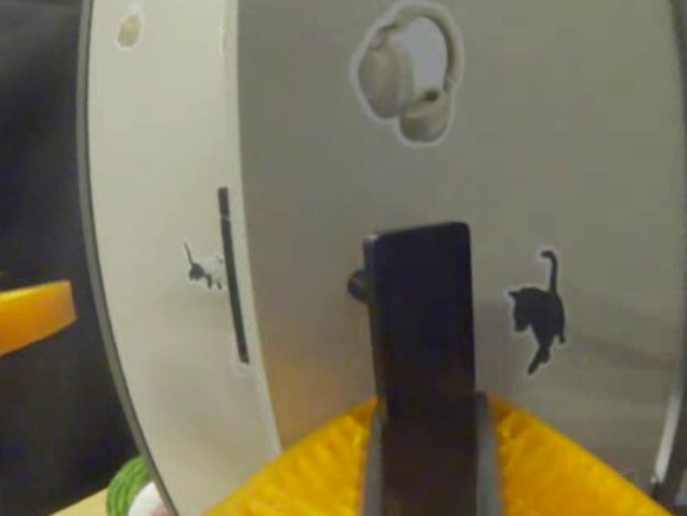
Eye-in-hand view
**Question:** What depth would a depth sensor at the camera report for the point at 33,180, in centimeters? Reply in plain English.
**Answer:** Close to 75.7 centimeters.

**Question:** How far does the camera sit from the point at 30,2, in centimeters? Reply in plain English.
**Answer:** That's 67.9 centimeters.

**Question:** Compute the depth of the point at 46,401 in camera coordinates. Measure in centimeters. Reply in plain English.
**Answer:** It's about 77.6 centimeters away.

